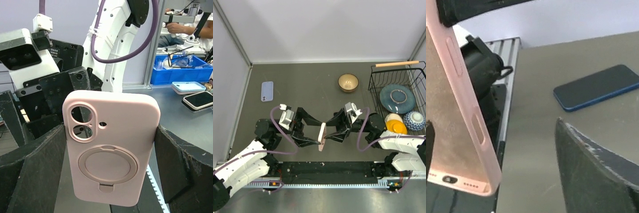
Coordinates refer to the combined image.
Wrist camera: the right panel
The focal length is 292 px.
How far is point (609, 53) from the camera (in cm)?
60.9
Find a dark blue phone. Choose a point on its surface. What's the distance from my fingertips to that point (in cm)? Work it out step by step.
Where the fingertips would meet: pixel (495, 128), depth ≈ 14.9 cm
Dark blue phone: pixel (599, 87), depth ≈ 51.6 cm
Forward = object depth - fingertip depth = 51.6 - 14.9 = 36.7 cm
Right of the fingertips ≈ 17.6 cm
Down from the fingertips ≈ -2.4 cm
Total distance = √(forward² + right² + down²) = √(36.7² + 17.6² + (-2.4)²) = 40.8 cm
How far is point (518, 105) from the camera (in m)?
0.541
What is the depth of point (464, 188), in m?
0.178
